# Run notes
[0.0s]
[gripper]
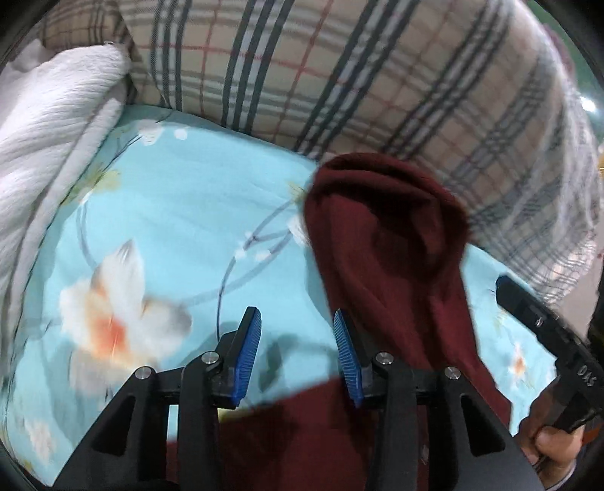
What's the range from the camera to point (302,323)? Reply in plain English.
It's 16.6 cm away.
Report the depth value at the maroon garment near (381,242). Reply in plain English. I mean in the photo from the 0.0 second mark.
About 19.6 cm.
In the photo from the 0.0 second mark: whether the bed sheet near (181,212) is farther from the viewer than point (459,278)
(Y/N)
N
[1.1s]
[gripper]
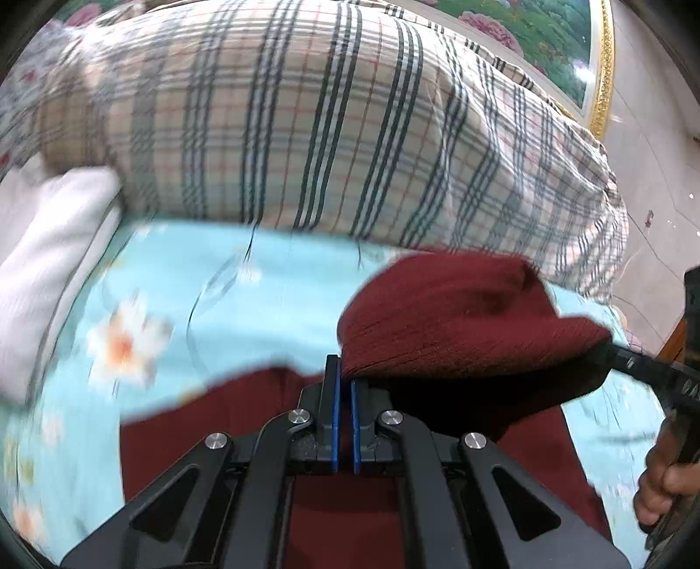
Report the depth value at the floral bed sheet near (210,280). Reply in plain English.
26.9 cm.
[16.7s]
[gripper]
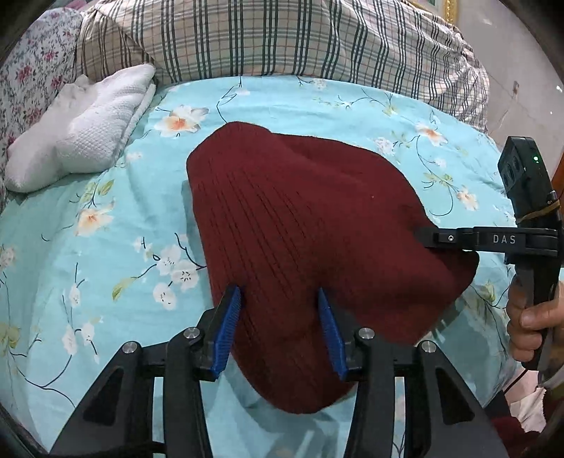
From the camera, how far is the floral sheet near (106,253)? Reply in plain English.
The camera is 16.7 cm from the floral sheet near (106,253).
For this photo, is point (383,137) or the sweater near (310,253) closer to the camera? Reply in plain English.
It looks like the sweater near (310,253) is nearer.
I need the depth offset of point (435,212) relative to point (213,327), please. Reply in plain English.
By about 18.8 cm.
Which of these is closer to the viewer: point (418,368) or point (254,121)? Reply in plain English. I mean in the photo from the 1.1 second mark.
Should be point (418,368).
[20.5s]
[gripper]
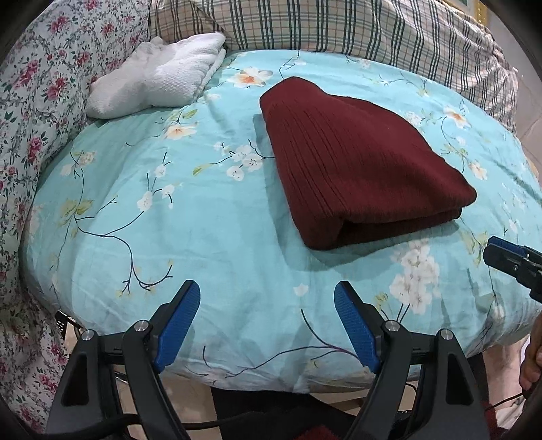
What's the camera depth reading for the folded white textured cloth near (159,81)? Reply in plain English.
Depth: 30.5 cm.
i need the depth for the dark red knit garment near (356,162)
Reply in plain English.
Its depth is about 15.6 cm.
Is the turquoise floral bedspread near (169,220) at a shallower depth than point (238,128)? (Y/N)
Y
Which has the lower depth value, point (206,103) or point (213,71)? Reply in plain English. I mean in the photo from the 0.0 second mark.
Pretty sure it's point (213,71).
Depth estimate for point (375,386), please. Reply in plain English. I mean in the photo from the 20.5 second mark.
About 4.4 cm from the camera.
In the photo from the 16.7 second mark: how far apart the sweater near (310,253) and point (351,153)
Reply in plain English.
18.3 cm or so.
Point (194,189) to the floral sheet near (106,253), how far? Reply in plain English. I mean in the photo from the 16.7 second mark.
11.5 cm or so.
